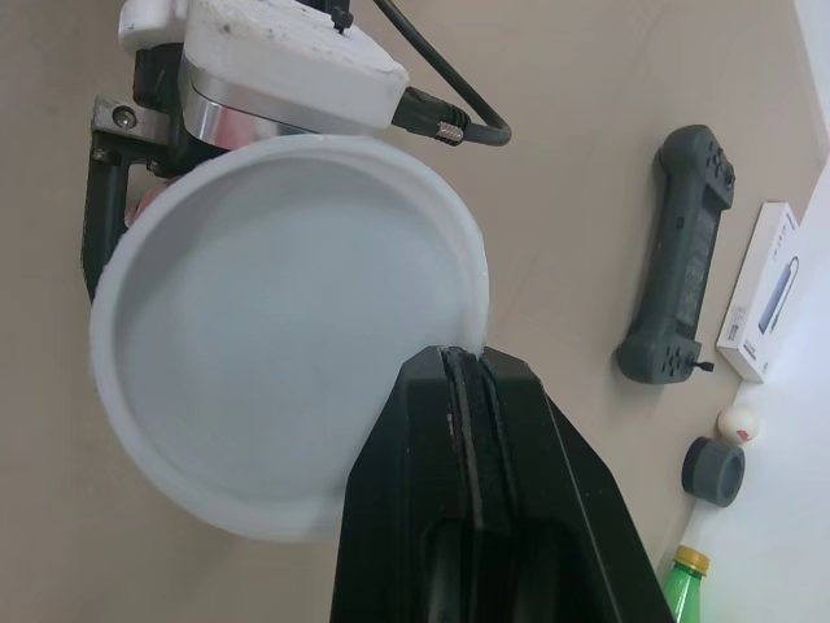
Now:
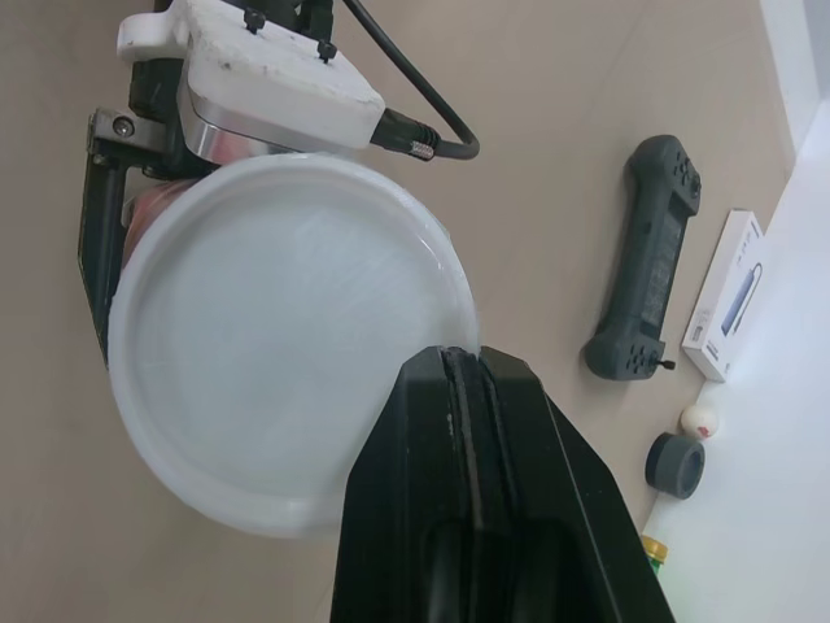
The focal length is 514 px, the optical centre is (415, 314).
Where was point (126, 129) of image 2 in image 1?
[127, 120]
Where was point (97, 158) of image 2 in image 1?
[98, 153]
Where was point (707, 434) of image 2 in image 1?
[747, 437]
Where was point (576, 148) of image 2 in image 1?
[603, 141]
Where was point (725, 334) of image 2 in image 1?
[762, 332]
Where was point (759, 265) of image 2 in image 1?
[795, 259]
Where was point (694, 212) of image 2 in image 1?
[728, 205]
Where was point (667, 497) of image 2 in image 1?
[706, 505]
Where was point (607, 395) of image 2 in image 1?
[641, 399]
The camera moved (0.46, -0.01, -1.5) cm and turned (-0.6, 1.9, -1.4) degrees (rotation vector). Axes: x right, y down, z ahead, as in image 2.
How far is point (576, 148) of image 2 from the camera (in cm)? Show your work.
In image 1: (603, 141)
Lens distortion: small
Without the rotation = (603, 141) rotated by (0.6, -1.9, 1.4) degrees = (589, 141)
Shift in x = 589 − 576 = 13 px
Pixels from centre = 589 − 415 = 174 px
Depth = (focal length × move right − pixels from centre × move ahead) ÷ shift = (514 × 0.46 − 174 × (-1.5)) ÷ 13 = (236.44 − (-261)) ÷ 13 = 497.44 ÷ 13 = 38.3 cm
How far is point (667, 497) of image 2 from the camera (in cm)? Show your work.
In image 1: (706, 505)
Lens distortion: small
Without the rotation = (706, 505) rotated by (0.6, -1.9, 1.4) degrees = (678, 502)
Shift in x = 678 − 667 = 11 px
Pixels from centre = 678 − 415 = 263 px
Depth = (focal length × move right − pixels from centre × move ahead) ÷ shift = (514 × 0.46 − 263 × (-1.5)) ÷ 11 = (236.44 − (-394.5)) ÷ 11 = 630.94 ÷ 11 = 57.4 cm
